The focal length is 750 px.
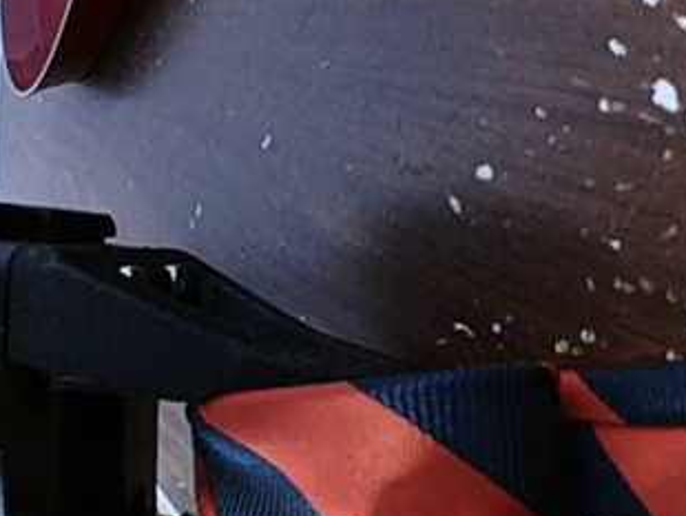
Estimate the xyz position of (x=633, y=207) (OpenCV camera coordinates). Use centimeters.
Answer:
(4.4, -0.7, 10.9)

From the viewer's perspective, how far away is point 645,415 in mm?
99

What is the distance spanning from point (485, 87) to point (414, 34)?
0.94 inches

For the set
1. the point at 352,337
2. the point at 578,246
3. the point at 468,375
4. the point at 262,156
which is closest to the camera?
the point at 468,375

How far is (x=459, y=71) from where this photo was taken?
138 millimetres

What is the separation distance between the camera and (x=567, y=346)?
0.122 metres

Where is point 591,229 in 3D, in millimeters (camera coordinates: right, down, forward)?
(40, -4, 116)

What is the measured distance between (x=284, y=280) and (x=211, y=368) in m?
0.082

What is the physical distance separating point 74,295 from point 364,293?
0.069 metres

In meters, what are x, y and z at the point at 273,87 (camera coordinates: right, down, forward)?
(-0.019, -0.045, 0.198)

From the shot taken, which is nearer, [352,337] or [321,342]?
[321,342]

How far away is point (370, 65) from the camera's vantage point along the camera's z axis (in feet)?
0.529

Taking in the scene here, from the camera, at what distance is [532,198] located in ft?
0.413

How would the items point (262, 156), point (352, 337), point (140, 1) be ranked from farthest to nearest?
point (140, 1) → point (262, 156) → point (352, 337)

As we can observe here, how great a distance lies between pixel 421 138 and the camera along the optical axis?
0.489 feet

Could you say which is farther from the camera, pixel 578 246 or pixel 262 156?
pixel 262 156

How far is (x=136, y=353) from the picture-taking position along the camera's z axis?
11.9cm

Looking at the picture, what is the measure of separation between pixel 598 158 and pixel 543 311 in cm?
2.9

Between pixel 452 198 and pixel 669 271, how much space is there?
0.049 meters

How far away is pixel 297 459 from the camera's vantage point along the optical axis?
0.340ft

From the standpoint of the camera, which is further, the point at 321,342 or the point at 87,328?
the point at 321,342

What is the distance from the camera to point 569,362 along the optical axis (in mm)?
122

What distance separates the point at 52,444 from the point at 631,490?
0.102m
